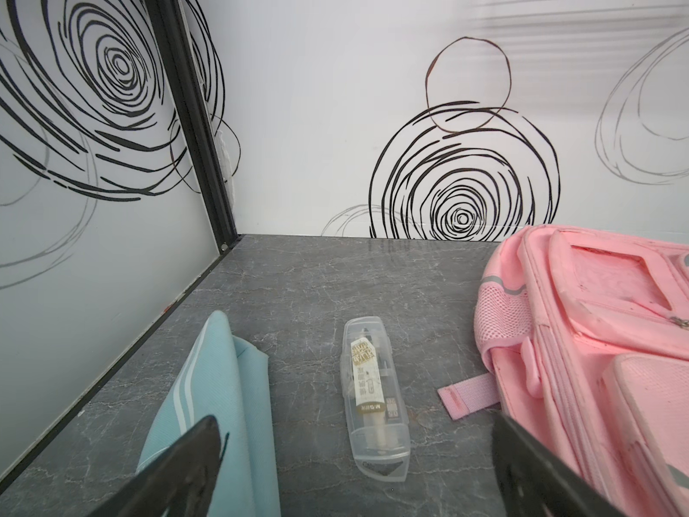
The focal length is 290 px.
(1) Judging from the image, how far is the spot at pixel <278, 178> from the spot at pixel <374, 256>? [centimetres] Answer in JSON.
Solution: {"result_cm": 23.0}
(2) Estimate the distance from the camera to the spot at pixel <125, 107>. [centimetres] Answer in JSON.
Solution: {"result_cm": 37.6}
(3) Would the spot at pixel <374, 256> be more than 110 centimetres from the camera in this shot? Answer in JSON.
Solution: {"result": false}
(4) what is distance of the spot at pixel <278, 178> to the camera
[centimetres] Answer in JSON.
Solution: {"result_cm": 53.2}
